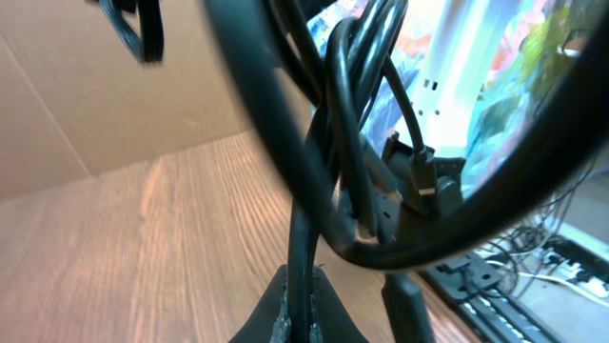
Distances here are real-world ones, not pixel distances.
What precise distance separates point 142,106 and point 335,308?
79.2 centimetres

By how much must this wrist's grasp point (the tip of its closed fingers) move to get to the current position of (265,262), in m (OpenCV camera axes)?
(-0.059, 0.100, 0.364)

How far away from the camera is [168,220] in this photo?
57.1 cm

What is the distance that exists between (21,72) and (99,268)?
447 mm

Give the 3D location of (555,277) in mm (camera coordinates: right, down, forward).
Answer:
(976, 413, 1196)

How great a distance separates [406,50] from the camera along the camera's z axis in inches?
36.58

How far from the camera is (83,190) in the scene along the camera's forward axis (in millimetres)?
710

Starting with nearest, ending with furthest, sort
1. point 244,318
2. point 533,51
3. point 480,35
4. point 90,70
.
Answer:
point 480,35 < point 244,318 < point 90,70 < point 533,51

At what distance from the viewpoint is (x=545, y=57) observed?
1133mm

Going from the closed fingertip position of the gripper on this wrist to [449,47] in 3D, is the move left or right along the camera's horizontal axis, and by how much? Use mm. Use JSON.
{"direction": "right", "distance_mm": 142}

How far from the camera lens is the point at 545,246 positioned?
1.310 metres

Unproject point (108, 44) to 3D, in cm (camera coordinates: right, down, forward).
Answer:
(-41.8, -27.0, 64.9)

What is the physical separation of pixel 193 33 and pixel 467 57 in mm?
609

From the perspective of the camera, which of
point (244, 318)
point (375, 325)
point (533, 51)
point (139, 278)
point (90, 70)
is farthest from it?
point (533, 51)

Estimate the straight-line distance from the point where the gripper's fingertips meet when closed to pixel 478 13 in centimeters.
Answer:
30.4

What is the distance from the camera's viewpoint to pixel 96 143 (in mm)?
730

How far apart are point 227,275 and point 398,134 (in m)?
0.305

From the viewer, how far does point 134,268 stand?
48.3 centimetres

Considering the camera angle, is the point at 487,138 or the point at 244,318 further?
the point at 487,138

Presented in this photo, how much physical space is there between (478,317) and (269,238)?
0.300 meters

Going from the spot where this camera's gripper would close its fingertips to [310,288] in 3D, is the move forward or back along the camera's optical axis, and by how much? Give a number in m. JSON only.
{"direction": "back", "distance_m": 0.021}

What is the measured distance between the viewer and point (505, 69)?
1.113 meters

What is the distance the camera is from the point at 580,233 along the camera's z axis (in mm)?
1319

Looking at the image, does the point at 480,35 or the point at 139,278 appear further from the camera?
the point at 139,278

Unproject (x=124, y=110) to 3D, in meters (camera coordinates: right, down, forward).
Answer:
(-0.424, -0.142, 0.719)

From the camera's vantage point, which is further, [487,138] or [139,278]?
[487,138]

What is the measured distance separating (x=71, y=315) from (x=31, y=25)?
550 millimetres
